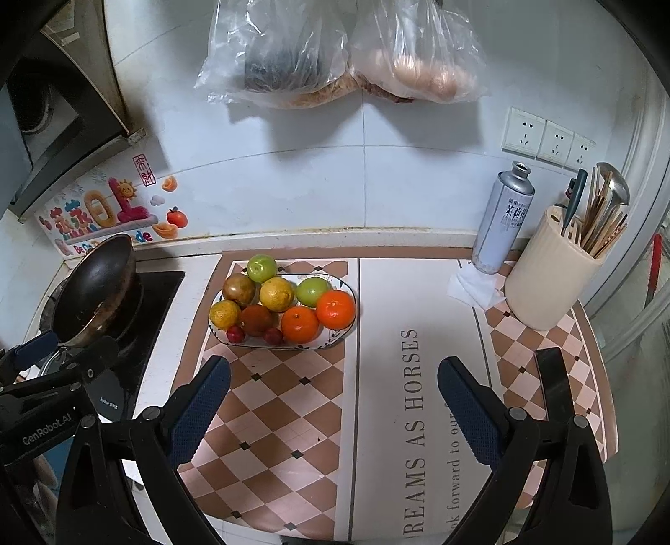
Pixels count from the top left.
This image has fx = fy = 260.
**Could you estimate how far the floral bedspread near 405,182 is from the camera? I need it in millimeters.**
No floral bedspread in this image

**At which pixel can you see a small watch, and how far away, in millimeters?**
Not in frame

**How far is the point at 460,343 from where the picture was taken? I need it in millimeters.**
411

**What distance separates the point at 181,328 from the camera? I need it in millimeters.**
474

